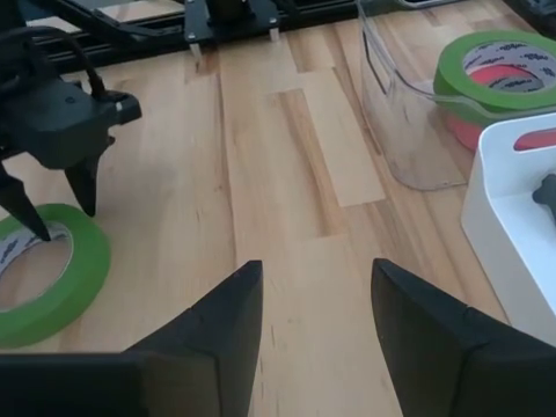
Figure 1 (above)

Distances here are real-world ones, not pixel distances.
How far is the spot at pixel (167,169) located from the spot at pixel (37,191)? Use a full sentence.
The direct distance between the spot at pixel (167,169) and the spot at pixel (37,191) works out to 134 millimeters.
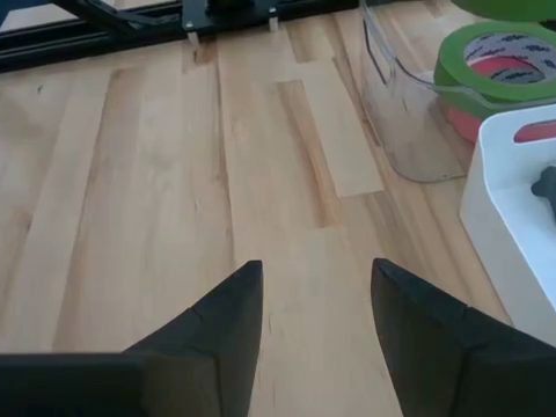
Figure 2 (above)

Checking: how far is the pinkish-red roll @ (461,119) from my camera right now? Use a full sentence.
From the look of it, the pinkish-red roll @ (461,119) is 336 millimeters from the camera.
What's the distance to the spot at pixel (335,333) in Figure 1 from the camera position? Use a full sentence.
In camera coordinates, the spot at pixel (335,333) in Figure 1 has a depth of 260 millimeters.
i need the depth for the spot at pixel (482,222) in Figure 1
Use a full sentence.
The distance between the lens and the spot at pixel (482,222) in Figure 1 is 257 millimeters.
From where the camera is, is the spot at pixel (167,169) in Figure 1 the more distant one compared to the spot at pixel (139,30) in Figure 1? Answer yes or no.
No
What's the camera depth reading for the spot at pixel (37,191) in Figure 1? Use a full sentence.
The camera sees the spot at pixel (37,191) in Figure 1 at a depth of 381 millimeters.
